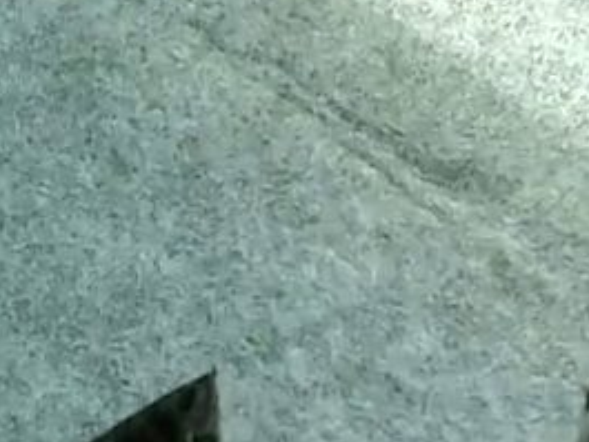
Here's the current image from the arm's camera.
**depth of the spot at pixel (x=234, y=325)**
22.0 cm

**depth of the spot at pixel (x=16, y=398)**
21.7 cm

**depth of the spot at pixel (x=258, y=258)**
22.3 cm

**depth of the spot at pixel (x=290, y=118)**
22.9 cm

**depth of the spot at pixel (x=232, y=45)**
23.2 cm

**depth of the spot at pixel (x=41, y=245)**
22.2 cm

